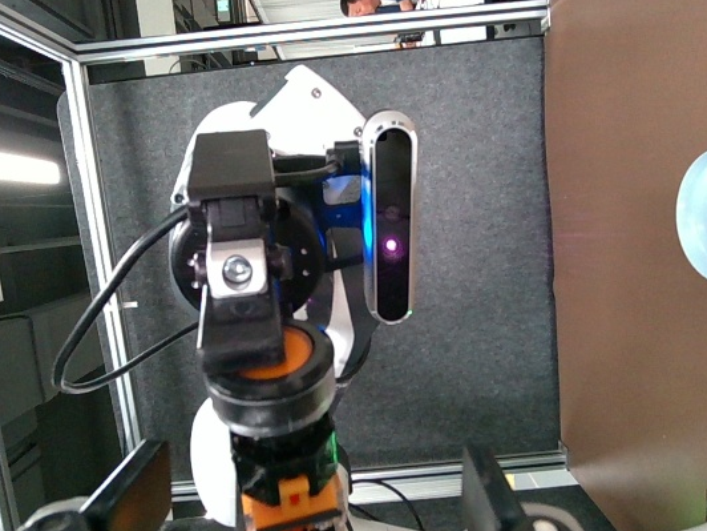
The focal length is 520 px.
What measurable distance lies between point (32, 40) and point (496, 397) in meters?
1.437

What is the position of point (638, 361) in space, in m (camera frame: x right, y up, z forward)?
(0.551, -0.185, 0.985)

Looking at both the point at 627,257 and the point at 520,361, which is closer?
the point at 627,257

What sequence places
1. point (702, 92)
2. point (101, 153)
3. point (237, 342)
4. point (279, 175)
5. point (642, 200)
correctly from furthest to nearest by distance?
point (101, 153), point (642, 200), point (702, 92), point (279, 175), point (237, 342)

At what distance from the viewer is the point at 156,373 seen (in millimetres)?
1440

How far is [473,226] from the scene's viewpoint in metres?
1.411

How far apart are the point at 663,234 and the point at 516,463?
2.593 ft

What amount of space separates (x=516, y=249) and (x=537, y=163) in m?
0.237

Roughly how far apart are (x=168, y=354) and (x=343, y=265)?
4.266 ft

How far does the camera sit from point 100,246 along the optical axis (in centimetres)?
131.4

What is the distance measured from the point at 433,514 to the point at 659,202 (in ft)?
3.085

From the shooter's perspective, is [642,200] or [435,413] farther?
[435,413]

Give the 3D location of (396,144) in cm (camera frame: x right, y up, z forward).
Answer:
(1.7, 4.7, 20.1)

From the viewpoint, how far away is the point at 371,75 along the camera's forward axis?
1.354 m

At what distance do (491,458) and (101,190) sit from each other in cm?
137.5

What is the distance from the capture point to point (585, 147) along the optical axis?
3.707ft

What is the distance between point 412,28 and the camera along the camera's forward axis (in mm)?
1284

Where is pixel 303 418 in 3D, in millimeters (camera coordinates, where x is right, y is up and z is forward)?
(-17, -53, 179)

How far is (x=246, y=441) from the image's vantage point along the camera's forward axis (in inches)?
7.69

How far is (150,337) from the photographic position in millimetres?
1422

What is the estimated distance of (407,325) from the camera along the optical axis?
4.747ft

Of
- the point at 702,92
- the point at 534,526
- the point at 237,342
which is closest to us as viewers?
the point at 534,526

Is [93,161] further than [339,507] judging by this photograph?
Yes
